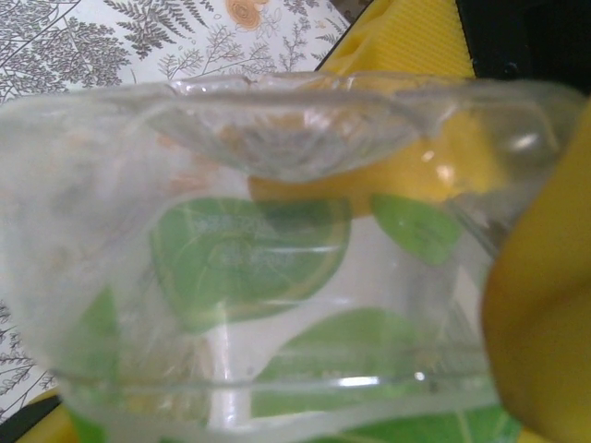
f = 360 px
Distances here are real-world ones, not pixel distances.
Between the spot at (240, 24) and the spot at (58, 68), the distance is 186 mm.
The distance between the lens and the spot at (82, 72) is 265 mm.
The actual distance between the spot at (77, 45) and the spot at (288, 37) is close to 224 mm.
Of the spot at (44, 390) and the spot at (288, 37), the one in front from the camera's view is the spot at (44, 390).
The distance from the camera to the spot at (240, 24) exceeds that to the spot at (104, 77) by 95 mm.
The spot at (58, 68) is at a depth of 256 mm.
